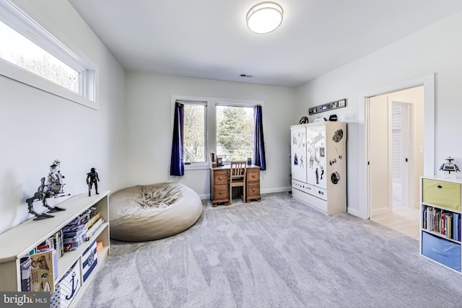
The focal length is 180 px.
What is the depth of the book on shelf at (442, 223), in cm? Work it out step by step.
Endpoints: (442, 212), (443, 234)
True size ≈ 22.6 cm
Apparent size = √((443 - 442)² + (234 - 212)²) = 22 px
Depth = focal length × true size / apparent size = 180 × 22.6 / 22 = 184.9 cm
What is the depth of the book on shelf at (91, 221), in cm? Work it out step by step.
Endpoints: (86, 227), (99, 214)
True size ≈ 19.3 cm
Apparent size = √((99 - 86)² + (227 - 214)²) = 18 px
Depth = focal length × true size / apparent size = 180 × 19.3 / 18 = 193.0 cm
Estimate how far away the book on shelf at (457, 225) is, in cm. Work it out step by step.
Endpoints: (456, 213), (457, 241)
True size ≈ 27.5 cm
Apparent size = √((457 - 456)² + (241 - 213)²) = 28 px
Depth = focal length × true size / apparent size = 180 × 27.5 / 28 = 176.8 cm
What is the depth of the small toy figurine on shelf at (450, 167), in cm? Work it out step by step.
Endpoints: (439, 170), (460, 170)
True size ≈ 23.7 cm
Apparent size = 460 - 439 = 21 px
Depth = focal length × true size / apparent size = 180 × 23.7 / 21 = 203.1 cm
